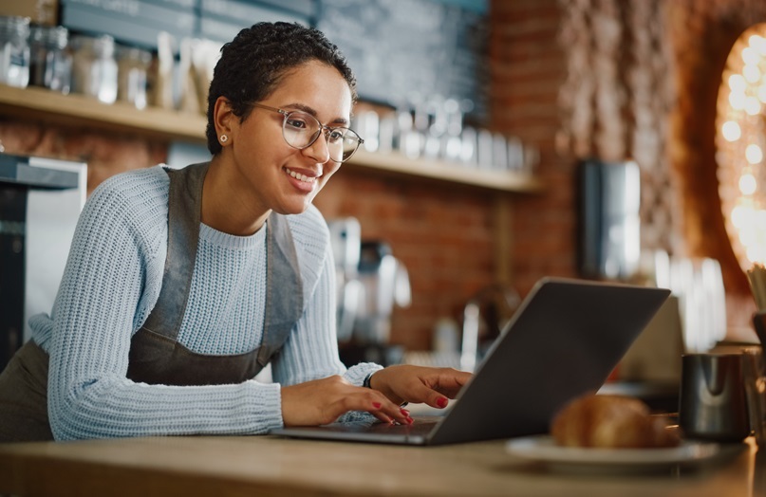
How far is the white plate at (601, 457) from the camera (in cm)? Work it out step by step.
Edges: (505, 447), (717, 455)
Actual span ≈ 19.7 cm
Apparent span = √((717 - 505)² + (455 - 447)²) = 212 px
Focal length ≈ 1010 px
Depth = focal length · actual span / apparent span = 1010 · 19.7 / 212 = 93.9 cm
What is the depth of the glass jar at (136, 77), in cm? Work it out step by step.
Edges: (134, 47), (129, 103)
Actual span ≈ 16.4 cm
Apparent span = √((134 - 129)² + (103 - 47)²) = 56 px
Depth = focal length · actual span / apparent span = 1010 · 16.4 / 56 = 295.8 cm
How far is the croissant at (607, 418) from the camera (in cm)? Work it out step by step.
Edges: (550, 434), (677, 434)
Actual span ≈ 12.7 cm
Apparent span = 677 - 550 = 127 px
Depth = focal length · actual span / apparent span = 1010 · 12.7 / 127 = 101.0 cm
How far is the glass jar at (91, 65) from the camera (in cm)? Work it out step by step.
Edges: (105, 35), (105, 103)
Actual span ≈ 19.2 cm
Apparent span = 103 - 35 = 68 px
Depth = focal length · actual span / apparent span = 1010 · 19.2 / 68 = 285.2 cm
